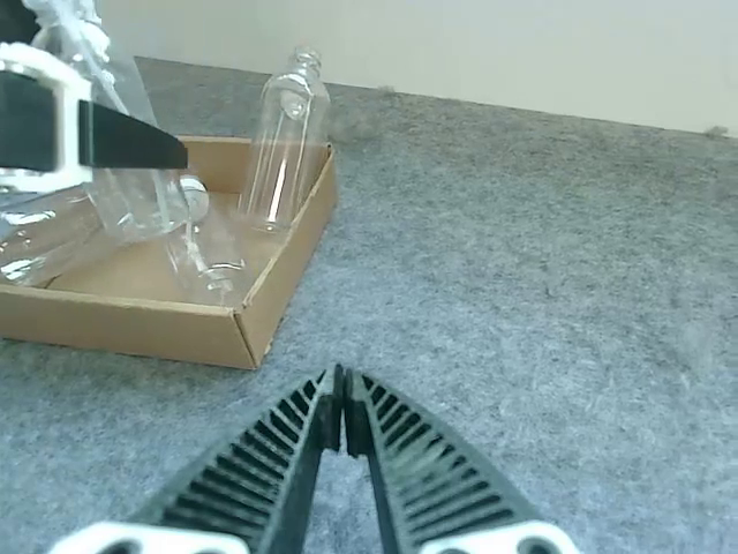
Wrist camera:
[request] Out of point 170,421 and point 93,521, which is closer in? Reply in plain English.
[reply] Pretty sure it's point 93,521.
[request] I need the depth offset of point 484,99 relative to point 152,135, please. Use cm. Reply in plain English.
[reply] The gap is 22.7 cm.
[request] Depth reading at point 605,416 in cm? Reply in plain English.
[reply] That's 22.0 cm.
